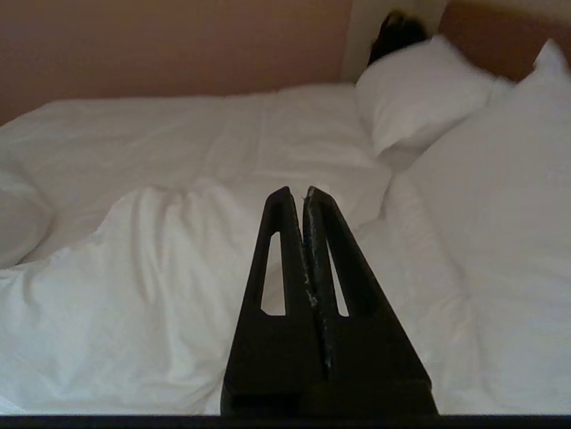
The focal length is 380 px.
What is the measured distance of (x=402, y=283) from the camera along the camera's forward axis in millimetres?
804

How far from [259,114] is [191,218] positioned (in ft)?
3.085

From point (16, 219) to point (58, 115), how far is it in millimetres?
1091

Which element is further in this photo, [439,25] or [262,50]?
[262,50]

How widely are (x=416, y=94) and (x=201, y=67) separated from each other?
61.67 inches

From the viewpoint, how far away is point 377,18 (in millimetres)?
2091

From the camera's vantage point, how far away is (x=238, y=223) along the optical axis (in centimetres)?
65.9

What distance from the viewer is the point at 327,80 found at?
92.86 inches

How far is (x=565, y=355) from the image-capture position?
48.3 centimetres

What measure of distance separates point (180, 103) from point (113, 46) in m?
0.861

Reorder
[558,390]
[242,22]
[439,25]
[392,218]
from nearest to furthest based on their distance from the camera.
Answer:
[558,390], [392,218], [439,25], [242,22]

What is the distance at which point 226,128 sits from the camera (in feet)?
4.756

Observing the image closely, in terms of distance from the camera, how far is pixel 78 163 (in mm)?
1274

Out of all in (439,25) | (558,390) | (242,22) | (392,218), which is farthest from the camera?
(242,22)

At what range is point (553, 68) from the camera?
0.879m

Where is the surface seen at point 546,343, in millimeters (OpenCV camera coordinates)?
(334, 165, 496)

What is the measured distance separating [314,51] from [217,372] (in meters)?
2.056

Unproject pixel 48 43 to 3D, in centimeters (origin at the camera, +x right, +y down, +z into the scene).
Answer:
(-137.0, -98.5, 217.2)

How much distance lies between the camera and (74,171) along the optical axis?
4.077ft

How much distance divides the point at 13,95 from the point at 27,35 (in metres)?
0.419

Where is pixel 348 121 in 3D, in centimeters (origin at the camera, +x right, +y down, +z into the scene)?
(21.7, -32.3, 134.0)

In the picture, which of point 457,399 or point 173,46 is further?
point 173,46

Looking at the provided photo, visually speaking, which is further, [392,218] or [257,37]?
[257,37]
